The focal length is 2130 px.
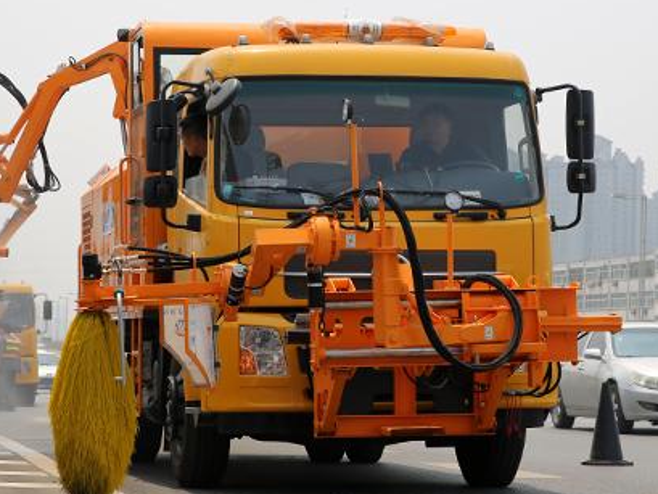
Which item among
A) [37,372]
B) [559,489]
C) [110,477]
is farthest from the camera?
[37,372]

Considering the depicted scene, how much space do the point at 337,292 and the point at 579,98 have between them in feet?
8.15

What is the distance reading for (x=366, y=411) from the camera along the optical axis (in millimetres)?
13672

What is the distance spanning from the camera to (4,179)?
72.5ft

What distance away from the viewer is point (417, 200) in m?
14.2

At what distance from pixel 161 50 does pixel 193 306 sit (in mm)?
3780

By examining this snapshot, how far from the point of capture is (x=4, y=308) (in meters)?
49.2

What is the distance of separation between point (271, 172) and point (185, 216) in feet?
2.66

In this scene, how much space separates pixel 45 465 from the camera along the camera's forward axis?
1811cm

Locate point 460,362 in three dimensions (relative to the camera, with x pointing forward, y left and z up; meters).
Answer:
(12.93, -0.80, -0.70)

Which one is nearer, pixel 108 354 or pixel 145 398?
pixel 108 354

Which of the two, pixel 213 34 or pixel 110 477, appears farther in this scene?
pixel 213 34

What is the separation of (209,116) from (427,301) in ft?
7.41

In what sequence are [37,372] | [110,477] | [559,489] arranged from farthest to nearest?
[37,372], [559,489], [110,477]

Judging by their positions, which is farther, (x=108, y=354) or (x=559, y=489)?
(x=559, y=489)

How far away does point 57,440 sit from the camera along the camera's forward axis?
1247 centimetres

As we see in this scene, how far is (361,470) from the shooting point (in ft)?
58.8

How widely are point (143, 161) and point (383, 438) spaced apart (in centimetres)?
388

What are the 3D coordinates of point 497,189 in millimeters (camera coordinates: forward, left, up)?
(14465, -1147, 393)

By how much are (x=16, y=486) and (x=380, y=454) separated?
14.6 feet

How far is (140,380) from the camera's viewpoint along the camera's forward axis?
1651cm

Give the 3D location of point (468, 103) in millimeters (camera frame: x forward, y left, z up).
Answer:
(14766, -971, 993)

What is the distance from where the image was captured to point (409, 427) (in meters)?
13.8
